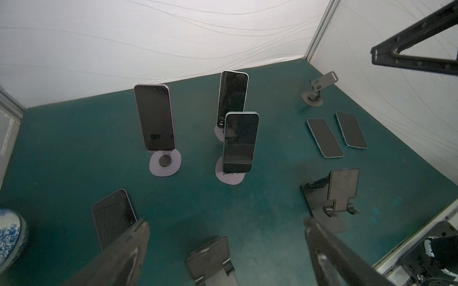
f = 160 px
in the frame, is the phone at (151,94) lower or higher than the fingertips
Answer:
In the frame, the phone at (151,94) appears higher than the fingertips.
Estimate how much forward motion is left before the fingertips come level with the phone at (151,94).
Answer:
Still 27.2 cm.
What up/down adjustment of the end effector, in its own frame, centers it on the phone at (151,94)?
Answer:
Looks like 1.3 cm up.
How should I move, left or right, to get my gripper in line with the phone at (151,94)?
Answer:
Left, that's it.
